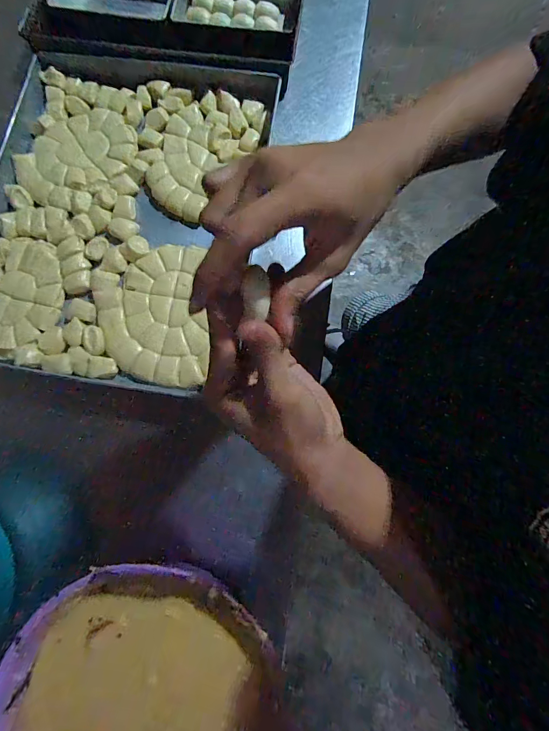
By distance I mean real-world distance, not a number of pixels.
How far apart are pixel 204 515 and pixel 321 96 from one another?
662mm

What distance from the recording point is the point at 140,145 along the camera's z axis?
0.544 meters

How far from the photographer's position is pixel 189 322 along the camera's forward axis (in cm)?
51.1

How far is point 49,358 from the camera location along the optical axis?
1.631ft

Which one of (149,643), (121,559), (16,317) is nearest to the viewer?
(121,559)

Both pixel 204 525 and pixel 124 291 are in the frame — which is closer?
pixel 204 525

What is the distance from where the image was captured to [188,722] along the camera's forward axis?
40.0cm

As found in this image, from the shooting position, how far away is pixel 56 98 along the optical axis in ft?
1.756

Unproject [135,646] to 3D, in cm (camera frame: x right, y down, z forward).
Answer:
(-15.5, 30.1, 42.8)

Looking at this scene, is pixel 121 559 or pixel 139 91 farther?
pixel 139 91

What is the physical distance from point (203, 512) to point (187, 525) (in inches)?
0.86

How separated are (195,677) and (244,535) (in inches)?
6.04

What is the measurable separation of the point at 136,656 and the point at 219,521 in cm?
16.5

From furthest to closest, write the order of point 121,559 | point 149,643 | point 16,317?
point 16,317 → point 149,643 → point 121,559

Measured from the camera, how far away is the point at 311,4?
565 mm

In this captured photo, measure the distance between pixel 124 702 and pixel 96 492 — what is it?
19.9 centimetres

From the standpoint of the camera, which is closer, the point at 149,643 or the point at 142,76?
the point at 149,643

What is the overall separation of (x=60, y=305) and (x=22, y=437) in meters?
0.192

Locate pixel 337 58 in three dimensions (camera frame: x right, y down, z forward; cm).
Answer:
(10.8, -53.1, 58.0)

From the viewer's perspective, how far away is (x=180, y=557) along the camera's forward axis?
39.5 centimetres

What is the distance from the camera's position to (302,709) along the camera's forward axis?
0.318 metres

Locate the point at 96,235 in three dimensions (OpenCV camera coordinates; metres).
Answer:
(-0.276, -0.203, 0.521)

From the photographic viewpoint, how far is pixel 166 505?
0.425m
